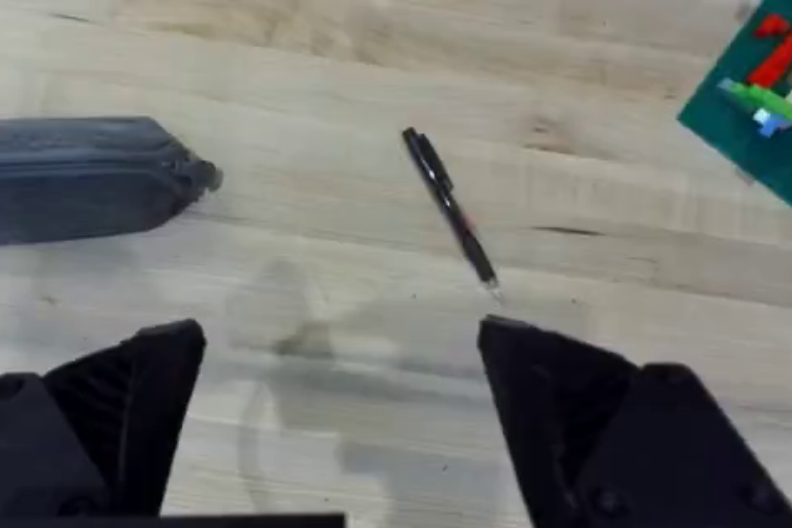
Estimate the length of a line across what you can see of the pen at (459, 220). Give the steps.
Real size ≈ 13.4 cm
Edge pixels: (409, 129), (496, 287)
Size in pixels = √((496 − 409)² + (287 − 129)²) = 180 px
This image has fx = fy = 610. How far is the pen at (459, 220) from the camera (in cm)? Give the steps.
Distance from the camera = focal length × real size / size in pixels = 610 × 13.4 / 180 = 45.4 cm
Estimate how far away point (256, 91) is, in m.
0.457
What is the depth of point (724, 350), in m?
0.460
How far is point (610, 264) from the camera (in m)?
0.460
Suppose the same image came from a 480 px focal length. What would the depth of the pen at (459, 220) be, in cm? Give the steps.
Distance from the camera = focal length × real size / size in pixels = 480 × 13.4 / 180 = 35.7 cm
